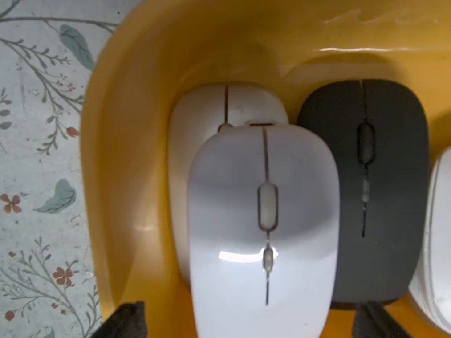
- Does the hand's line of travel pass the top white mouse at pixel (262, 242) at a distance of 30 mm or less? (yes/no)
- yes
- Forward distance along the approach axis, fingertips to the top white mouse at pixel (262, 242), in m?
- That'd be 0.016 m.
